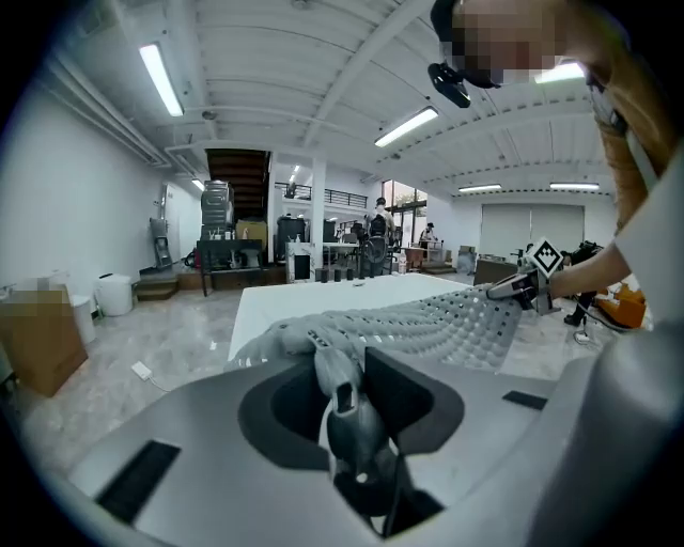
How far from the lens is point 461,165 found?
9.678ft

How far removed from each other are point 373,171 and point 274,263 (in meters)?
3.268

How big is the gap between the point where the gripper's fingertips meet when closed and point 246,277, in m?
3.255

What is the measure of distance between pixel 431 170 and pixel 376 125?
2.202m

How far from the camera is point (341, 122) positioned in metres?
2.167

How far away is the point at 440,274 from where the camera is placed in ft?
15.870

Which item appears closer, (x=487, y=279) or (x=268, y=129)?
(x=487, y=279)

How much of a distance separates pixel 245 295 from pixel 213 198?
119.87 inches

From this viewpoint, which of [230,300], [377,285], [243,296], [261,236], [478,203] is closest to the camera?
[243,296]

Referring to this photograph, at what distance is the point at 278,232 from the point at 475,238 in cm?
643.2

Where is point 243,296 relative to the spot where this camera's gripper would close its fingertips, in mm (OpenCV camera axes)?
(-524, 66, 643)

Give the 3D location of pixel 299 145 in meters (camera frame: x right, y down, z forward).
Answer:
(-0.885, -2.578, 2.728)

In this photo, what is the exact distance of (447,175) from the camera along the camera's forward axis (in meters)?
3.669

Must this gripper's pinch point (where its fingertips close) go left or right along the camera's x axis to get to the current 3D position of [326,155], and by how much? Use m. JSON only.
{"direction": "left", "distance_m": 0.381}

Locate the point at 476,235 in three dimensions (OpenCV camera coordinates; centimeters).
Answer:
(484.1, -138.1, 490.4)

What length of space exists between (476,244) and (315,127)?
613.2 centimetres

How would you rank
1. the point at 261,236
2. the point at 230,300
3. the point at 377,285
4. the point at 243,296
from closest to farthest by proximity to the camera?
the point at 243,296 → the point at 377,285 → the point at 230,300 → the point at 261,236

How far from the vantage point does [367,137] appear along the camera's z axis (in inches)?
100.87

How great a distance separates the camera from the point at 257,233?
2842 millimetres

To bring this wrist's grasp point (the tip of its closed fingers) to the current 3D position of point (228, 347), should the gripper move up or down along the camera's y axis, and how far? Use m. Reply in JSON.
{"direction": "down", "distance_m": 0.580}

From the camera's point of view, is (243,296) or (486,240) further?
(486,240)

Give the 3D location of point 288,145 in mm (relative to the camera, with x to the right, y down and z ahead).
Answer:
(-1095, -2515, 2625)

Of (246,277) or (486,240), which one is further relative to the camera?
(486,240)

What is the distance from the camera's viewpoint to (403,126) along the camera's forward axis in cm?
177.4

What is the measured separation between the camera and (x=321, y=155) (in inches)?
118.85

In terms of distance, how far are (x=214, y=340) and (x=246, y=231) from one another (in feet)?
6.766

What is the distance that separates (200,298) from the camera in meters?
2.038
